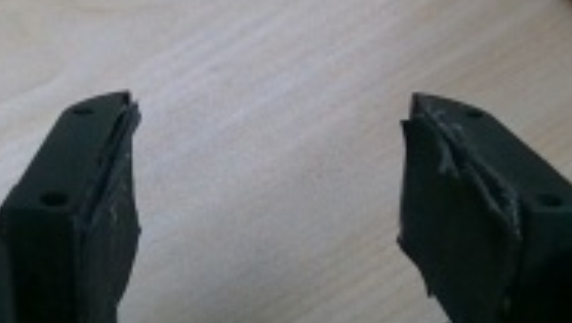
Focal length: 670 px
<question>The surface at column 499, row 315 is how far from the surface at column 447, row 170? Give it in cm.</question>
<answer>Approximately 2.0 cm</answer>
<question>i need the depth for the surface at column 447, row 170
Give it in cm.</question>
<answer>Approximately 9.2 cm</answer>
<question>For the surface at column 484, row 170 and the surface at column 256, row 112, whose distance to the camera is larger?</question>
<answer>The surface at column 256, row 112</answer>
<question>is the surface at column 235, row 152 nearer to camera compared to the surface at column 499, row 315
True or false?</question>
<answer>False</answer>
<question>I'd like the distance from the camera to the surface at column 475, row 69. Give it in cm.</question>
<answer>Approximately 16.6 cm</answer>
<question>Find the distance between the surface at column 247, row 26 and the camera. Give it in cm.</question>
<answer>Approximately 16.3 cm</answer>
